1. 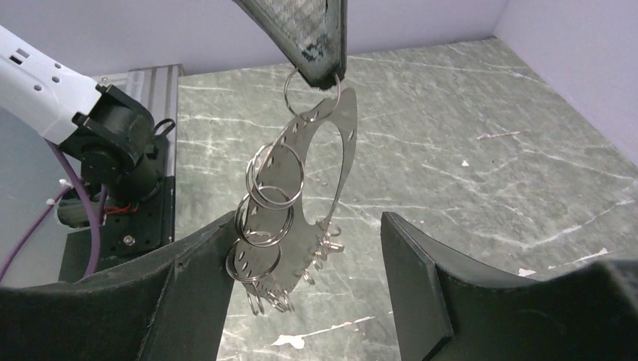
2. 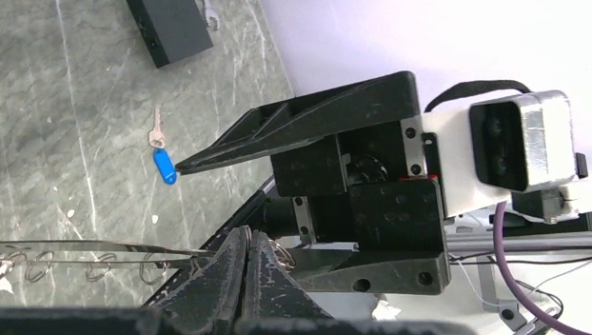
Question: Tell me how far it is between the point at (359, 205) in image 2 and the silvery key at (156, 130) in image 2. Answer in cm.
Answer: 34.9 centimetres

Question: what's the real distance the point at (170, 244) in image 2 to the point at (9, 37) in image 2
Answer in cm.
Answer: 27.8 centimetres

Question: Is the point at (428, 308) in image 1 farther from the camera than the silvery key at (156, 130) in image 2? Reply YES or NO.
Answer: NO

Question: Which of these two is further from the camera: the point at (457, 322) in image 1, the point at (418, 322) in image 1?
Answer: the point at (418, 322) in image 1

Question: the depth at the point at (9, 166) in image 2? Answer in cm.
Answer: 35.4 centimetres

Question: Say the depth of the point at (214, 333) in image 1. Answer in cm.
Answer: 11.1 centimetres

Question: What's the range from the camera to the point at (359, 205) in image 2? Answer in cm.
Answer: 23.8 centimetres

